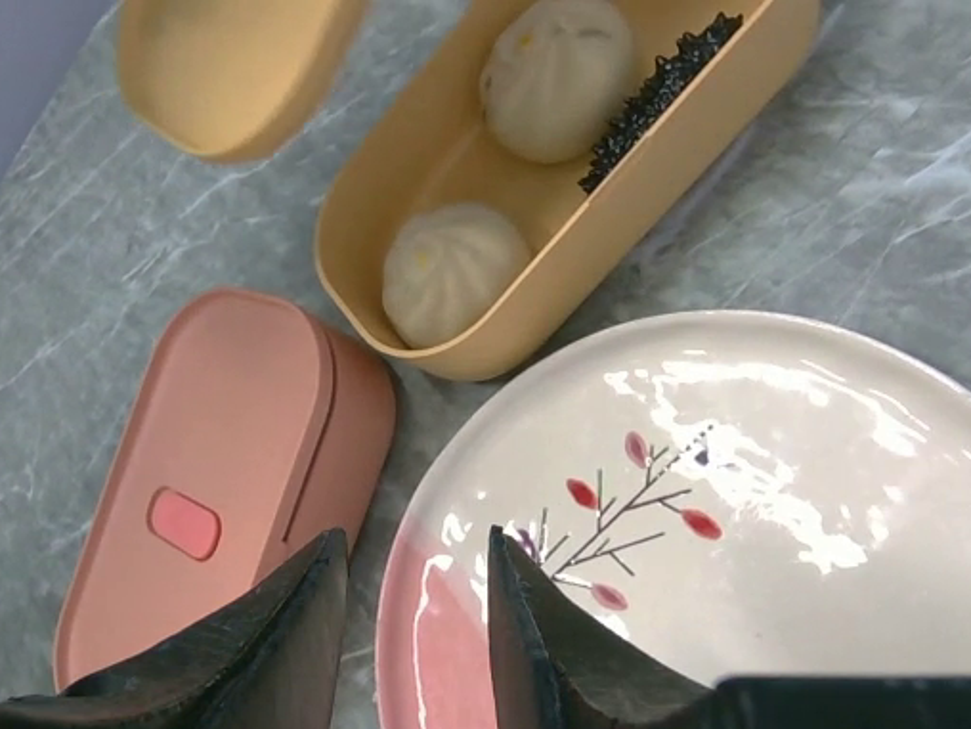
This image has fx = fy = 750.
Query: Where does the plate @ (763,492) sit laterally compared with the fingertips?
(A) left 3.9 inches
(B) right 3.9 inches
Result: (B)
Query: How much more must the gripper move forward for its fingers to be level with the plate?
(A) 17.5 inches
(B) 4.1 inches
(C) 8.5 inches
(D) 2.0 inches
Result: (D)
